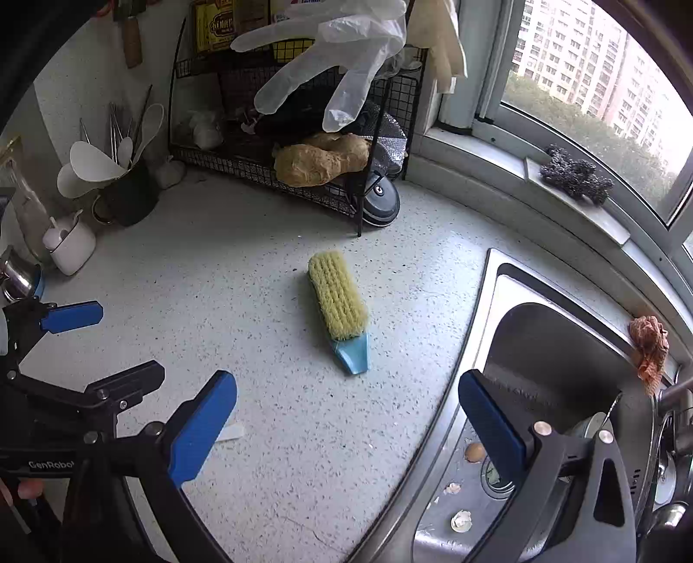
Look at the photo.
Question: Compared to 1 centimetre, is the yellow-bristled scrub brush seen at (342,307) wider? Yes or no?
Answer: Yes

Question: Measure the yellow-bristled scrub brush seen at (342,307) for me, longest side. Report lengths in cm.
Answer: It's 11.6 centimetres long.

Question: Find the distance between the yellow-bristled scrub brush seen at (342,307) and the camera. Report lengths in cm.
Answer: It's roughly 21.5 centimetres from the lens.

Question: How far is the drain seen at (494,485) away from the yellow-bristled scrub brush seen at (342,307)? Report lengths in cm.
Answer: It comes to 41.0 centimetres.

